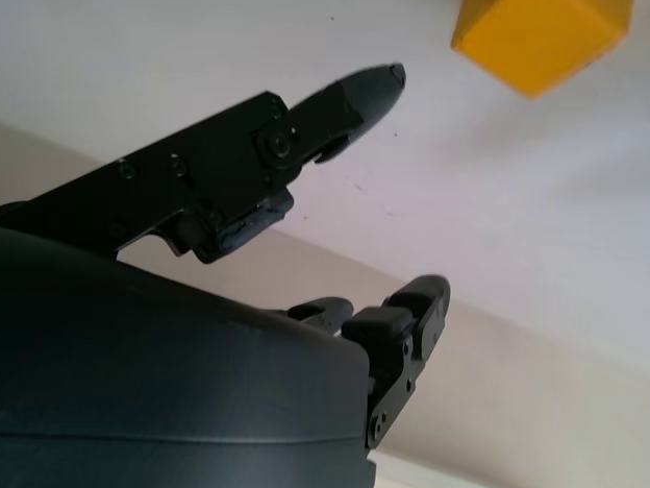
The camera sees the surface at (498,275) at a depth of 19.7 inches.
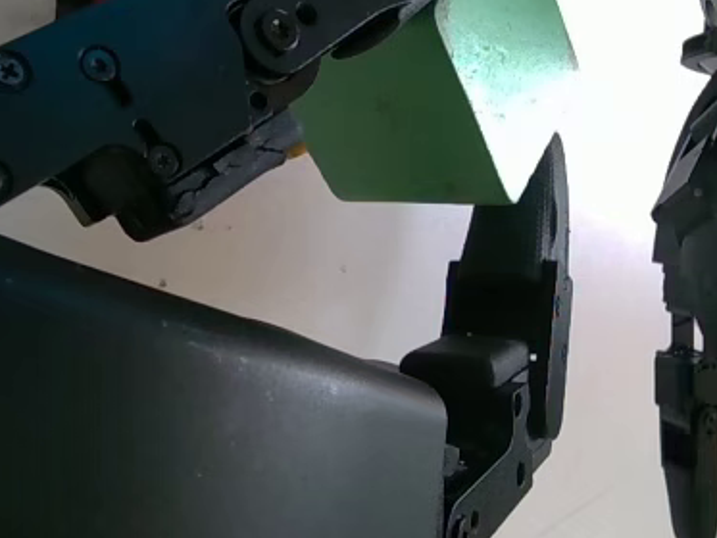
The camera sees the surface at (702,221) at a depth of 10.1 inches.
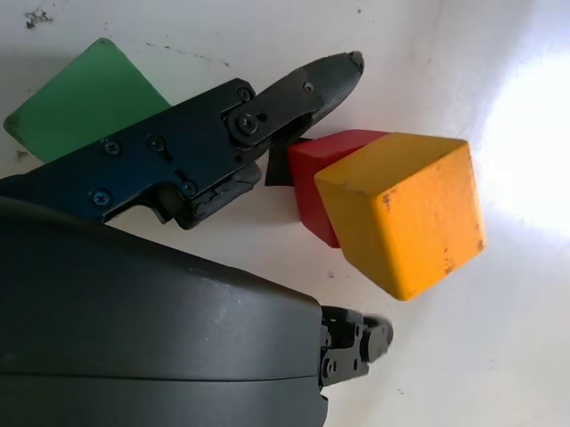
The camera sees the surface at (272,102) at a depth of 3.8 inches.
